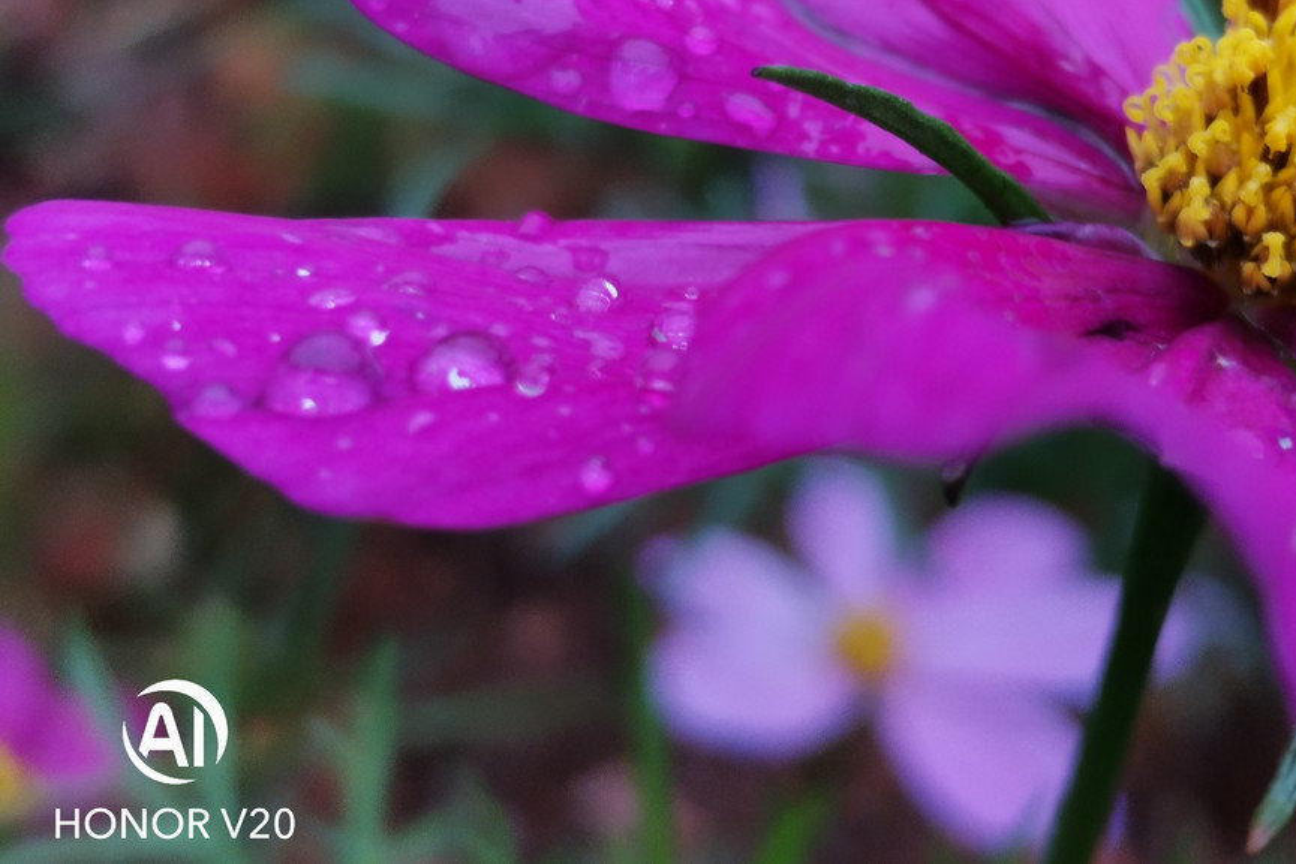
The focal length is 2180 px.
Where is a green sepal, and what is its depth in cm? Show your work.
Position in the image: (917, 137)
Edge pixels: (755, 69), (1048, 214)
Span in pixels = sqrt((1048 - 755)**2 + (214 - 69)**2) = 327 px
True span ~ 1.1 cm
Depth = focal length * true span / span in pixels = 2180 * 1.1 / 327 = 7.3 cm
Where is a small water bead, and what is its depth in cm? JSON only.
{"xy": [321, 378], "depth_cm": 6.9}
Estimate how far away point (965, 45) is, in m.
0.092
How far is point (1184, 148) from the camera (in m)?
0.084
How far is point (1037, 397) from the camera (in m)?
0.059
